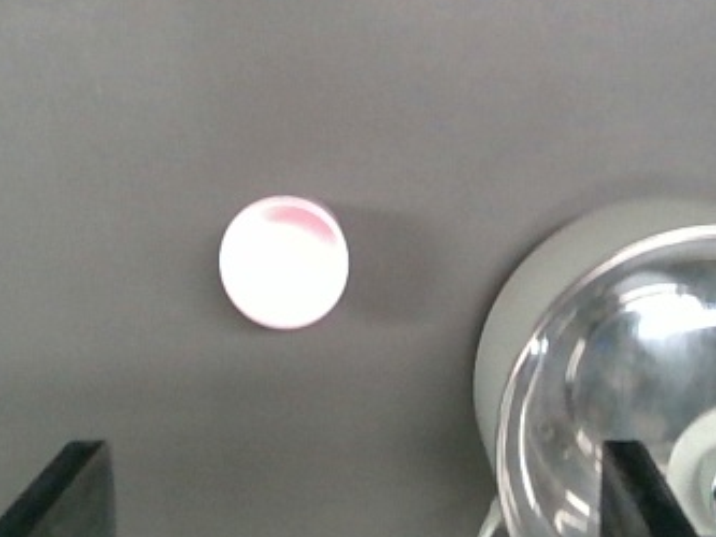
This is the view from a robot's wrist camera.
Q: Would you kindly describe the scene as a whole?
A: The view shows a plain grey surface with a small, round, whitish-pink object resting on it. At the right is part of a pale, round vessel with a transparent, shiny lid. Two dark gripper fingers are visible at the lower edge of the image.
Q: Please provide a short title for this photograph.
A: Round Objects on a Grey Surface
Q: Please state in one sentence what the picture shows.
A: The picture shows a bright, round, pinkish-white object and a partly visible pot-like vessel with a clear lid on a grey surface, with dark gripper tips in the foreground.
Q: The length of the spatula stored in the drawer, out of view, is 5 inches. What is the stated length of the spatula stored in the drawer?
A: The stated length of the spatula is 5 inches.
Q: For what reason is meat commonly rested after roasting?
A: Meat is commonly rested after roasting so that it retains more of its juices when it is carved.
Q: How far does the point at [284, 263] lie from the point of view of this shot? [millimetres] No need to be exact.
A: about 532 mm
